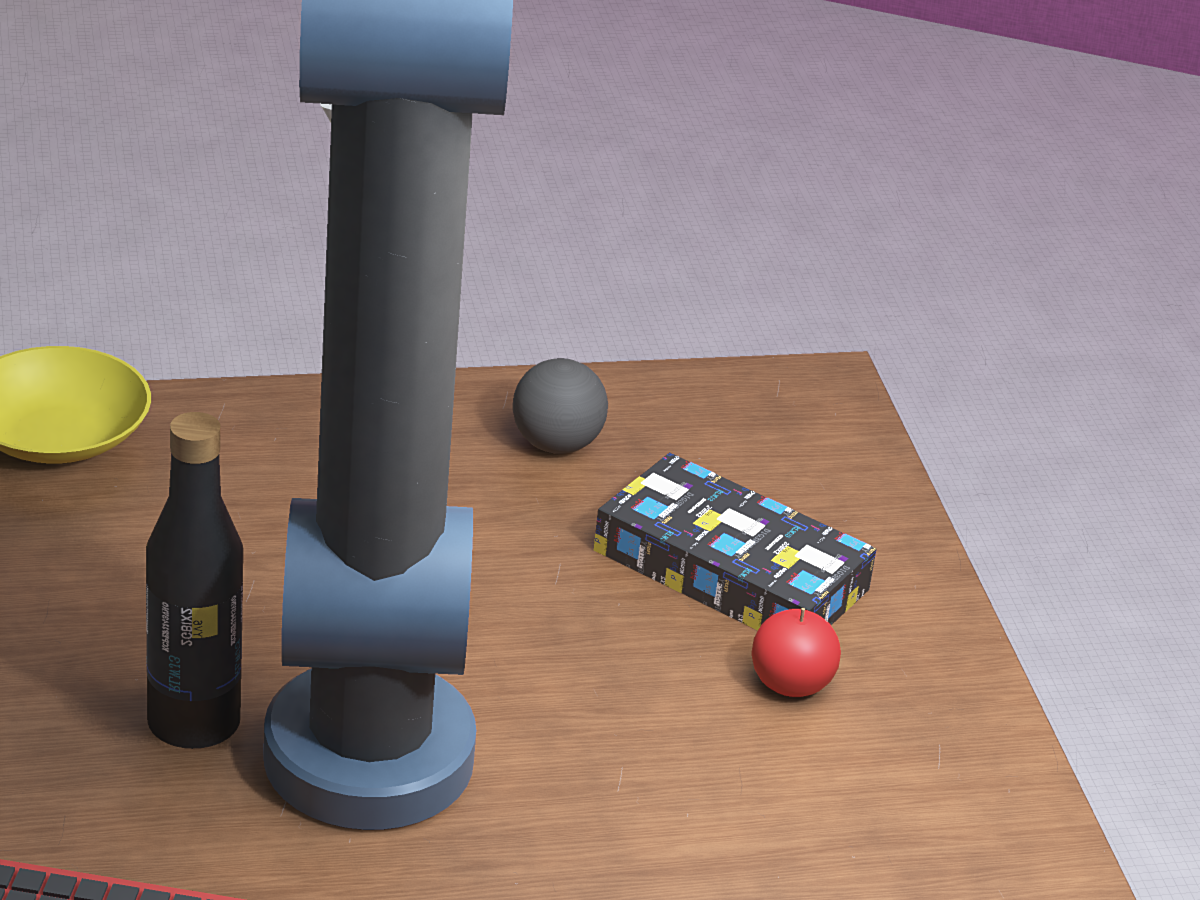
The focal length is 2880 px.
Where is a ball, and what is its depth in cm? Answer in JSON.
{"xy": [560, 405], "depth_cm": 209.3}
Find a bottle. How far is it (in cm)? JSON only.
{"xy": [194, 597], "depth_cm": 176.8}
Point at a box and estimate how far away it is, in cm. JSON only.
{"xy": [731, 546], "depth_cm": 200.0}
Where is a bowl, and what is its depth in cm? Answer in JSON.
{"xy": [67, 403], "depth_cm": 213.2}
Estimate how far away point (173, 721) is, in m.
1.828
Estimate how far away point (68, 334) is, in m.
3.487
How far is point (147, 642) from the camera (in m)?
1.814
